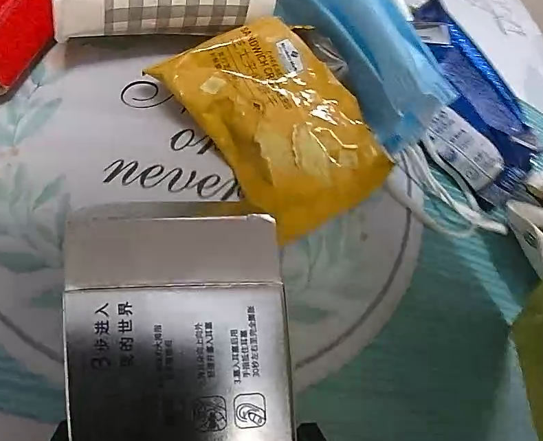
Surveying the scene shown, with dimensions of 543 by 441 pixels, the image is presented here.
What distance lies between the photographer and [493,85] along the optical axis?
0.18m

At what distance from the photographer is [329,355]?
14.0 centimetres

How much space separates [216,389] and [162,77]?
110 millimetres

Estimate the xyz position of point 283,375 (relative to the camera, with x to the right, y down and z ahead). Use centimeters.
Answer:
(0.4, 4.1, 10.9)

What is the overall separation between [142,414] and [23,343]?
0.05m

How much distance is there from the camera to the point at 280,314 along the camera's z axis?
11.6cm

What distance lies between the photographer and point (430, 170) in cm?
19.0

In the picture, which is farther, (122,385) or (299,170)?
(299,170)

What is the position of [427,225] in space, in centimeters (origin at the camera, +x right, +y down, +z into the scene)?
(6.8, -0.1, 17.6)

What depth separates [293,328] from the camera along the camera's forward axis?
140 mm

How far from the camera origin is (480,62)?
184 mm

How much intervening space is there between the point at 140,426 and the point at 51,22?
0.542ft

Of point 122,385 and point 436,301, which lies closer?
point 122,385

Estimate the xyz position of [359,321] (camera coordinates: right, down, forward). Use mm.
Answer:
(32, 35, 148)

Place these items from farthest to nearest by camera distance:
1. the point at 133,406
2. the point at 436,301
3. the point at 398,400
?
1. the point at 436,301
2. the point at 398,400
3. the point at 133,406

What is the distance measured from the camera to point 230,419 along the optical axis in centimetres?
10.1

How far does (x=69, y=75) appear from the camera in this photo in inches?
6.43

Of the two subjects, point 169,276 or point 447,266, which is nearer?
point 169,276

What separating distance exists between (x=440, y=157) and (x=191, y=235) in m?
0.13

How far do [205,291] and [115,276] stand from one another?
0.98 inches

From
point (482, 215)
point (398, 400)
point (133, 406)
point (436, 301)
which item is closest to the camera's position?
point (133, 406)

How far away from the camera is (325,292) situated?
5.87 inches

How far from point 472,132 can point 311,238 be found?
3.76 inches
